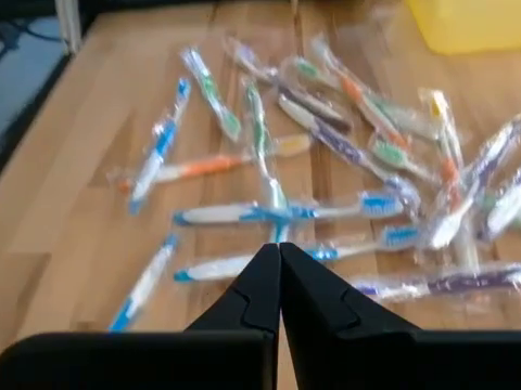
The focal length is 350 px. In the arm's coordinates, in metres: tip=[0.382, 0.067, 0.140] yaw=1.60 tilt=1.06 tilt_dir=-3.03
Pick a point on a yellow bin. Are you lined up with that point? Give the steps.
Yellow bin: at (466, 26)
Going straight down, the gripper lands at: (302, 367)
Offset right in the image ≈ 0.200 m
Offset up in the image ≈ 0.314 m
Image right, in the arm's axes = (cos(yaw), sin(yaw)) = (cos(1.60), sin(1.60)) = (-0.029, 1.000)
Image up, in the arm's axes = (-sin(yaw), cos(yaw)) = (-1.000, -0.029)
Move = offset right · image right + offset up · image up = 0.200 · (-0.029, 1.000) + 0.314 · (-1.000, -0.029) = (-0.320, 0.191) m
Goal = tip + move = (0.382, 0.067) + (-0.320, 0.191) = (0.062, 0.258) m
Length of the move = √((-0.320)² + 0.191²) = 0.373 m
Lined up (within 0.02 m)? 0.373 ≥ 0.02, so no
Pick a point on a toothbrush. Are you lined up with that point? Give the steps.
Toothbrush: at (148, 174)
Going straight down, the gripper lands at: (302, 367)
Offset right in the image ≈ -0.122 m
Offset up in the image ≈ 0.160 m
Image right, in the arm's axes = (cos(yaw), sin(yaw)) = (cos(1.60), sin(1.60)) = (-0.029, 1.000)
Image up, in the arm's axes = (-sin(yaw), cos(yaw)) = (-1.000, -0.029)
Move = offset right · image right + offset up · image up = -0.122 · (-0.029, 1.000) + 0.160 · (-1.000, -0.029) = (-0.156, -0.127) m
Goal = tip + move = (0.382, 0.067) + (-0.156, -0.127) = (0.226, -0.060) m
Length of the move = √((-0.156)² + (-0.127)²) = 0.201 m
Lined up (within 0.02 m)? 0.201 ≥ 0.02, so no
